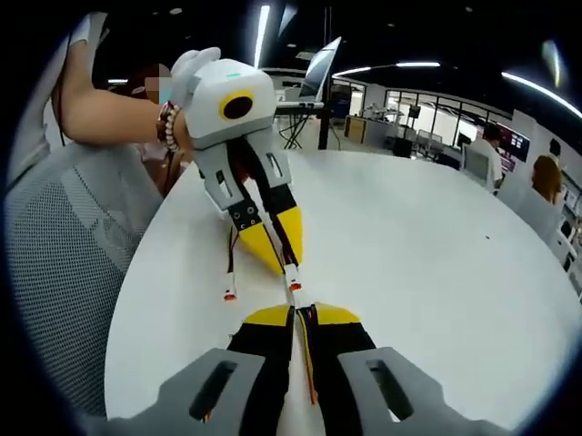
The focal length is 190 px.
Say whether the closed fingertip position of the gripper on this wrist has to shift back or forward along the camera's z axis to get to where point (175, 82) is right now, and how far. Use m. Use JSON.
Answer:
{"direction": "back", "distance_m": 0.031}

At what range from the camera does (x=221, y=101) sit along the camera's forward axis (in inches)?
4.26

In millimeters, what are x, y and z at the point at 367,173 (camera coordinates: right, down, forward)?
(175, -122, 452)

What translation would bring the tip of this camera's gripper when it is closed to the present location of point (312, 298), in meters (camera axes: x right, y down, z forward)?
(0.001, 0.013, 0.032)

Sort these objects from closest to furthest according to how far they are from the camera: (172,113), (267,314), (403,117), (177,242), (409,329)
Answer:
(267,314) → (409,329) → (172,113) → (177,242) → (403,117)

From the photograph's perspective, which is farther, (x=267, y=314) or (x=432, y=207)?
(x=432, y=207)

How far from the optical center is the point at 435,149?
3.789 metres

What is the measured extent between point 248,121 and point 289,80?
656.3 cm

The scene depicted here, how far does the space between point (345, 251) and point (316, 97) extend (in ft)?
1.614

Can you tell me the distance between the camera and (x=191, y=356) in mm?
101

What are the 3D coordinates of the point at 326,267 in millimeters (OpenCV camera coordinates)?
(28, 47, 191)

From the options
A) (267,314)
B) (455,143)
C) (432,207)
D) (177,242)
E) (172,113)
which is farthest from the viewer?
(455,143)

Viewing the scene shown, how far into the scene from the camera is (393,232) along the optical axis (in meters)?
0.250

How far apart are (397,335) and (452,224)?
0.911 feet

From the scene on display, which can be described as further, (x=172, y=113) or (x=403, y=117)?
(x=403, y=117)

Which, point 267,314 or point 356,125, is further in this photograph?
point 356,125

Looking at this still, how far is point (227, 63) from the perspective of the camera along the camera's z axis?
0.104m

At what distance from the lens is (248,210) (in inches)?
6.13

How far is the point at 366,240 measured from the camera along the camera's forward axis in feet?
0.759

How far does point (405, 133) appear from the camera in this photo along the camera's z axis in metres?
4.049

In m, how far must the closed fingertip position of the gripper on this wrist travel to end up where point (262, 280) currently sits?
0.063

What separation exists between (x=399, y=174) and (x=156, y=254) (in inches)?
22.38

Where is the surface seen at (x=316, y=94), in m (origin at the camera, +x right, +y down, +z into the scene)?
(0.054, -0.386, 0.495)

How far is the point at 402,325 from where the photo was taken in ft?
0.441

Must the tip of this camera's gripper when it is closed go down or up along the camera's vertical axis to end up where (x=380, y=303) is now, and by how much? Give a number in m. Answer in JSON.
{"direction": "down", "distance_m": 0.021}

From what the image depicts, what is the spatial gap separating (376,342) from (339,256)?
10.3 cm
